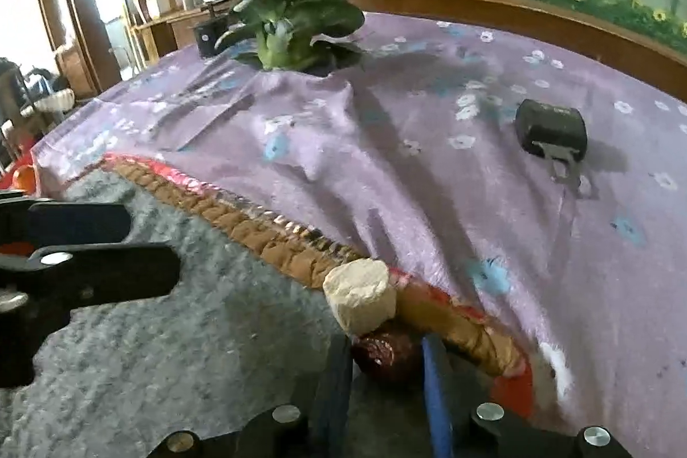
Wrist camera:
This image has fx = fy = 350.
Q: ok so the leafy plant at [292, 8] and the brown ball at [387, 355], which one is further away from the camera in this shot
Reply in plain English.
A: Between the leafy plant at [292, 8] and the brown ball at [387, 355], the one lying at greater depth is the leafy plant.
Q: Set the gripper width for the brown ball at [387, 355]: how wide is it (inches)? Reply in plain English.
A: The breadth of the brown ball at [387, 355] is about 0.9 inches.
